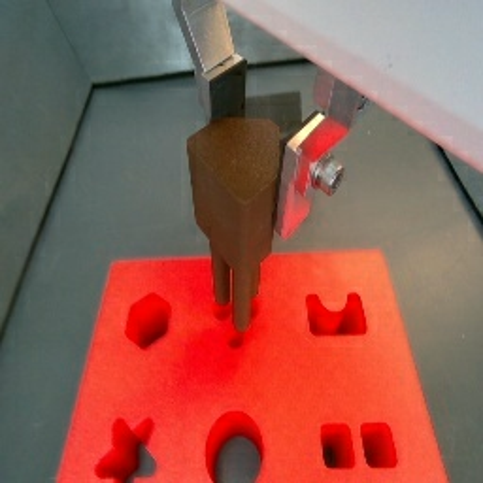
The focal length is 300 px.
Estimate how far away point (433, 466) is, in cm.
17.0
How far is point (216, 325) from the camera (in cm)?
22.1
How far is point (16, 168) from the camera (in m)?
0.34
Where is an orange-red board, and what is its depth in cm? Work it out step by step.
Pixel: (331, 404)
Opposite edges: (87, 366), (414, 366)
Size in pixels = 414 - 87 = 327 px
Actual size ≈ 22.7 cm
Depth = focal length * actual size / size in pixels = 300 * 22.7 / 327 = 20.8 cm
